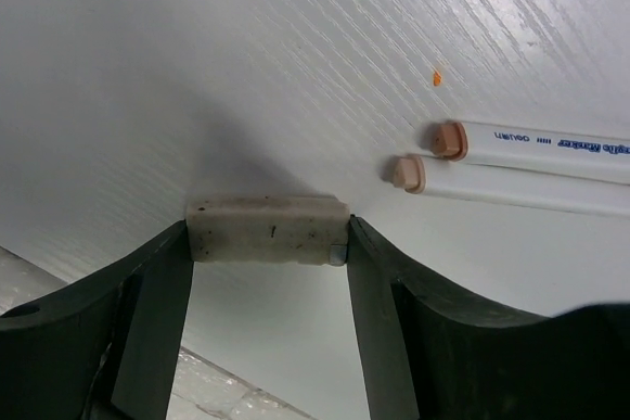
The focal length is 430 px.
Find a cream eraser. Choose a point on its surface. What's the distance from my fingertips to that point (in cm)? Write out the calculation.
Where the fingertips would meet: pixel (270, 229), depth ≈ 14.9 cm
Cream eraser: pixel (269, 228), depth ≈ 13.9 cm
Ahead = object depth − fingertip depth = 13.9 − 14.9 = -1.0 cm
Right of the fingertips ≈ 0.0 cm
Down from the fingertips ≈ -0.1 cm
Straight-line distance = √(ahead² + right² + down²) = √((-1.0)² + 0.0² + (-0.1)²) = 1.0 cm
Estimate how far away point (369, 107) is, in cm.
13.9
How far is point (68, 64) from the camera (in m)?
0.12
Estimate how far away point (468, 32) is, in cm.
13.1
